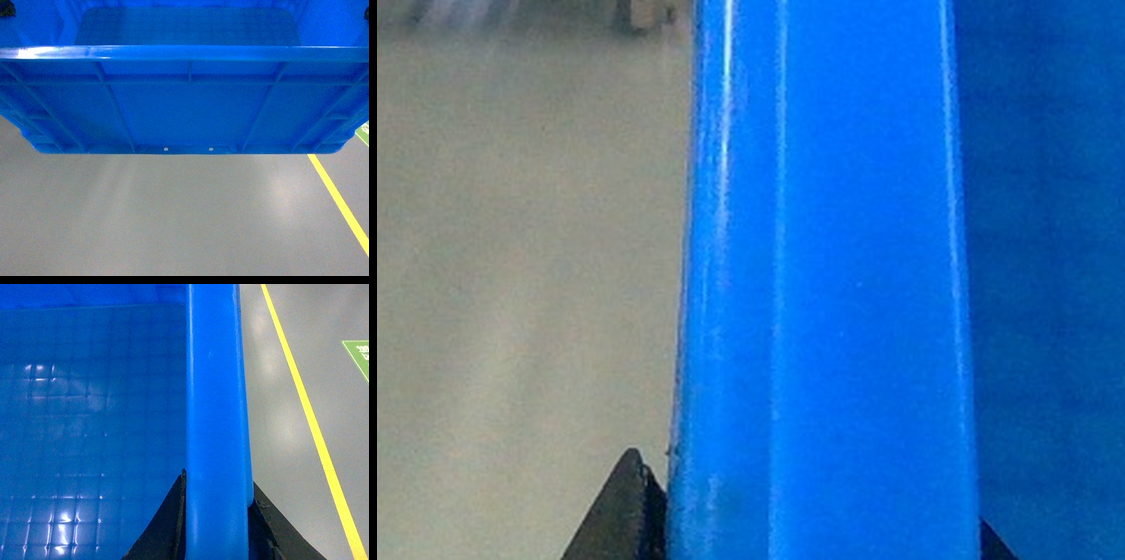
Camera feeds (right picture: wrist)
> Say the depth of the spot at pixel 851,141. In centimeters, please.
7.7 centimeters from the camera.
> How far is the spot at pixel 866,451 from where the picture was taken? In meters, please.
That's 0.070 meters.
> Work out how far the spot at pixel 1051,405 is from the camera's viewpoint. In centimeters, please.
Around 24.0 centimeters.
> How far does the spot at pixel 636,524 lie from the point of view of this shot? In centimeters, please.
8.2 centimeters.
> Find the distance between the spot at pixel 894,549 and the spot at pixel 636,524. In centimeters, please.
Around 2.5 centimeters, point to point.
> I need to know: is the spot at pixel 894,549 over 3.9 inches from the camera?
no
